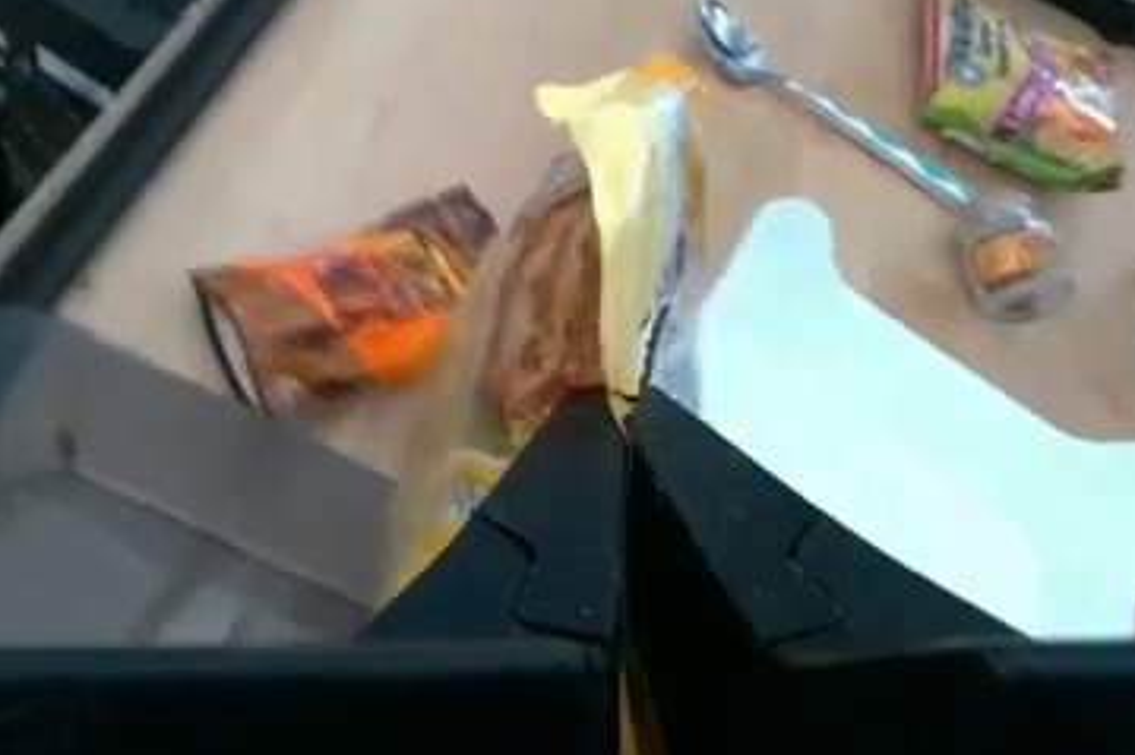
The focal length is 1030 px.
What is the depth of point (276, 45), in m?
0.45
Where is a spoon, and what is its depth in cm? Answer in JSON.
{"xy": [735, 45], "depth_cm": 52.8}
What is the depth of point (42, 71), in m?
0.85
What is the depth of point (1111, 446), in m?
0.38
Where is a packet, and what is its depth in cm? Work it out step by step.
Position in the image: (1016, 86)
Edges: (924, 47), (1117, 140)
Size in the image = √((1117 - 924)² + (140 - 47)²) = 214 px
True size ≈ 11.0 cm
Distance from the camera = focal length · true size / size in the image = 1030 · 11.0 / 214 = 52.9 cm
